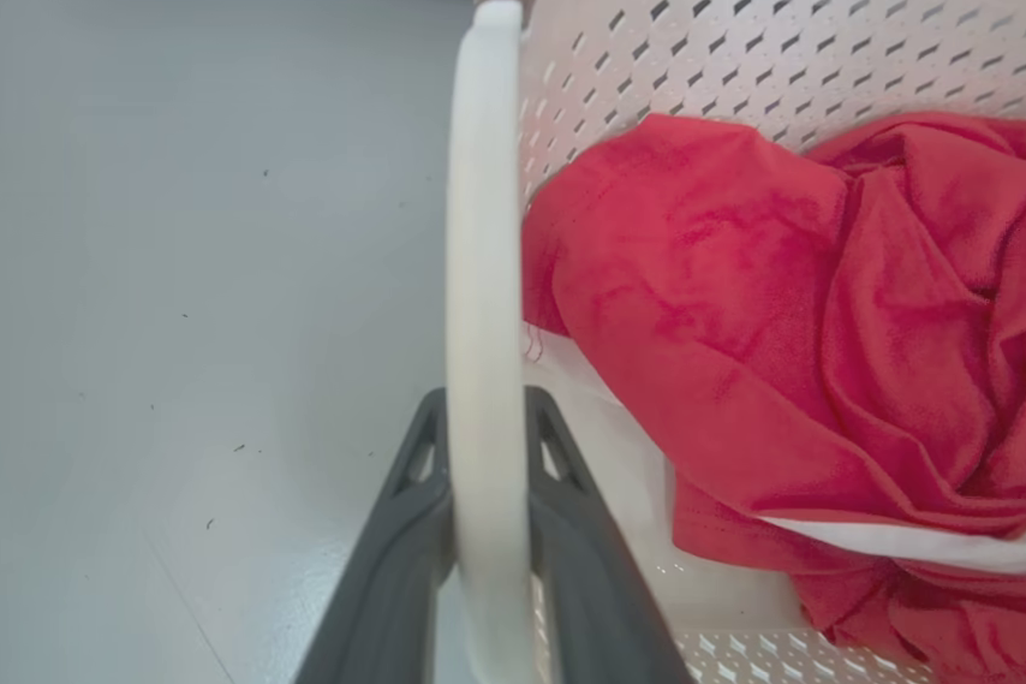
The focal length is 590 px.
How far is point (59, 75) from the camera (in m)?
0.25
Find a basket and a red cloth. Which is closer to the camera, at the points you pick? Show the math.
Basket: pixel (797, 21), depth ≈ 17.1 cm
Red cloth: pixel (882, 319), depth ≈ 19.5 cm
Compare the depths: 17.1 < 19.5
Answer: basket
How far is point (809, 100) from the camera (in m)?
0.20
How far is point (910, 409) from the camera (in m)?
0.19
